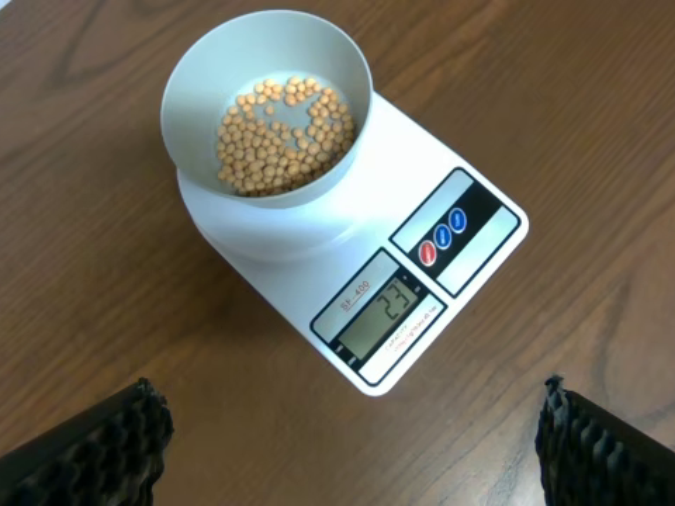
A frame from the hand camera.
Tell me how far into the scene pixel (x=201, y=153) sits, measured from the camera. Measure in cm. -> I'd estimate 27.8 cm.
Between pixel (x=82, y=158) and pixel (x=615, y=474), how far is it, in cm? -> Roughly 39.1 cm in a straight line.
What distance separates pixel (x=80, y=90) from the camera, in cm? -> The depth is 37.6 cm.
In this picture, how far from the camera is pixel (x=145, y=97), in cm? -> I'd say 36.6 cm.
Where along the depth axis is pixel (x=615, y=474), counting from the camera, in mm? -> About 71 mm from the camera.
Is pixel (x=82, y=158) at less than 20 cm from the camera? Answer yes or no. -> no
